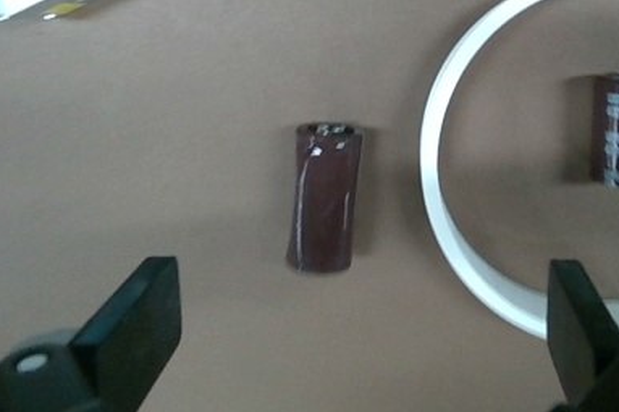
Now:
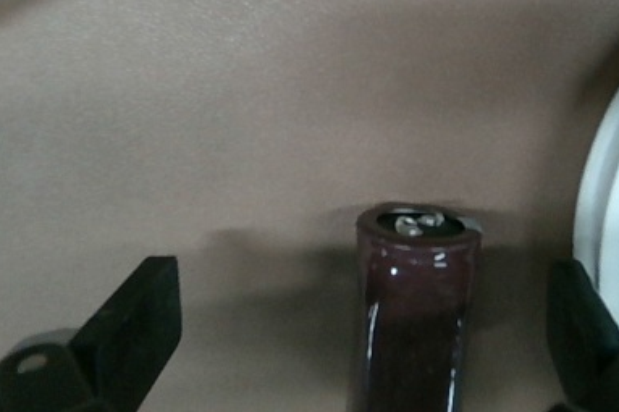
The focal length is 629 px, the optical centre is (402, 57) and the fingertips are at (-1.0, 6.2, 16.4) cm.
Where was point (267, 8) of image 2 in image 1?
[249, 11]
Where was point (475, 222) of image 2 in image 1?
[362, 129]
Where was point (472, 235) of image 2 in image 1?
[358, 136]
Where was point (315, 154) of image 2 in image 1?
[276, 93]
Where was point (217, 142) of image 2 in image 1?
[219, 87]
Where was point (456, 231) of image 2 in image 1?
[350, 134]
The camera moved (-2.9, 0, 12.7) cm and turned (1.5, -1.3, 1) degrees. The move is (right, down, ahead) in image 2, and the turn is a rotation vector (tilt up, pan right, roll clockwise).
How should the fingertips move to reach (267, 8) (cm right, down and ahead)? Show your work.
Same point in image 1: (249, 11)
Lens distortion: small
Corrected for the turn = (249, 11) rotated by (-1.5, 1.3, -1) degrees = (264, 30)
Disparity in y = 30 - 8 = 22 px
Pixels from centre = 30 - 57 = -27 px
Depth = (focal length * move down - pixels from centre * move ahead) / disparity = (629 * 0 - (-27) * 12.7) / 22 = (0 - (-342.9)) / 22 = 342.9 / 22 = 15.6 cm
Right of the camera = (x - centre x) * depth / focal length = (267 - 402) * 15.6 / 629 = -3.3 cm
Down from the camera = (y - centre y) * depth / focal length = (8 - 57) * 15.6 / 629 = -1.2 cm
From the fingertips = (right, down, depth) - fingertips = (-3.3, -1.2, 15.6) - (-1.0, 6.2, 16.4) = (-2.3, -7.4, -0.8) cm
Is that point where the fingertips would close? no
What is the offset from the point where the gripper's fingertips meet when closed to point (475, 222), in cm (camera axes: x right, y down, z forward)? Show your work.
Same point in image 1: (362, 129)
Lens distortion: small
Corrected for the turn = (362, 129) rotated by (-1.5, 1.3, -1) degrees = (378, 146)
Disparity in x = 378 - 475 = -97 px
Pixels from centre = 378 - 402 = -24 px
Depth = (focal length * move right - pixels from centre * move ahead) / disparity = (629 * (-2.9) - (-24) * 12.7) / (-97) = (-1824.1 - (-304.8)) / (-97) = -1519.3 / (-97) = 15.7 cm
Right of the camera = (x - centre x) * depth / focal length = (475 - 402) * 15.7 / 629 = 1.8 cm
Down from the camera = (y - centre y) * depth / focal length = (222 - 57) * 15.7 / 629 = 4.1 cm
From the fingertips = (right, down, depth) - fingertips = (1.8, 4.1, 15.7) - (-1.0, 6.2, 16.4) = (2.8, -2.1, -0.7) cm
Is that point where the fingertips would close? no
